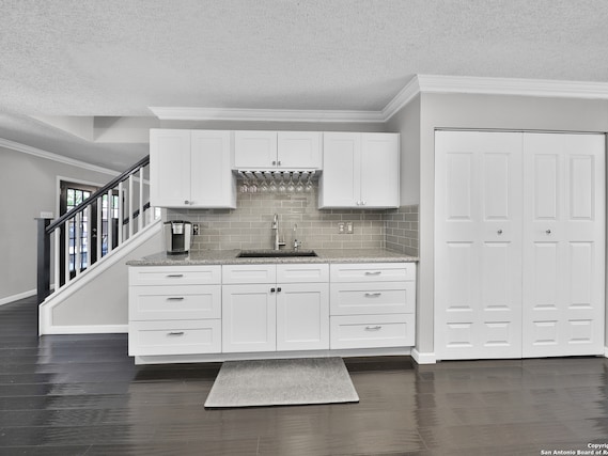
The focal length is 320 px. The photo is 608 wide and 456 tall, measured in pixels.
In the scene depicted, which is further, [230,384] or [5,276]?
[5,276]

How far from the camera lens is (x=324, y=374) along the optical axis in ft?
8.50

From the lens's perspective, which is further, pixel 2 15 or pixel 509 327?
pixel 509 327

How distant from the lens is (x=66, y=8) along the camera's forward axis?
177 centimetres

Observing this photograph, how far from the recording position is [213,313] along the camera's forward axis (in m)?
2.74

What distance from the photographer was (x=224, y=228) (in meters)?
3.54

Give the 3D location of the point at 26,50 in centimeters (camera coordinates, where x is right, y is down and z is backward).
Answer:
(-195, -125, -219)

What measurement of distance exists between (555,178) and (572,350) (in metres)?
1.55

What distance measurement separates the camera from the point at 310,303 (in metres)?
2.84

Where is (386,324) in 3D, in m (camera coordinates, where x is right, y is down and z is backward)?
(0.73, 0.85, -2.91)

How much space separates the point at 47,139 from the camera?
4497 millimetres

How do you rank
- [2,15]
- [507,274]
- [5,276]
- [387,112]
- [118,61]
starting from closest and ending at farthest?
[2,15] → [118,61] → [507,274] → [387,112] → [5,276]

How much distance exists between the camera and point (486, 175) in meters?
2.89

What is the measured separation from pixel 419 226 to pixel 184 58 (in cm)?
231

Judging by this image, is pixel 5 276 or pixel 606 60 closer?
pixel 606 60

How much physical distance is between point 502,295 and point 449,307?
0.48 meters

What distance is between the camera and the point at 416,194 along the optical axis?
9.55ft

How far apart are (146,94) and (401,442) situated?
3.37m

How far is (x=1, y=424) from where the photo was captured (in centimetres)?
190

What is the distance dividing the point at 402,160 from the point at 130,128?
4088 mm

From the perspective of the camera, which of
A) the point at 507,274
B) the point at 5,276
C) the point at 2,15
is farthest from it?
the point at 5,276

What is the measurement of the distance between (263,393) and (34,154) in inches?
215

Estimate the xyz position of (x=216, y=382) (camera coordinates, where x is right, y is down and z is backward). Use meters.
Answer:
(-0.67, 1.19, -2.45)
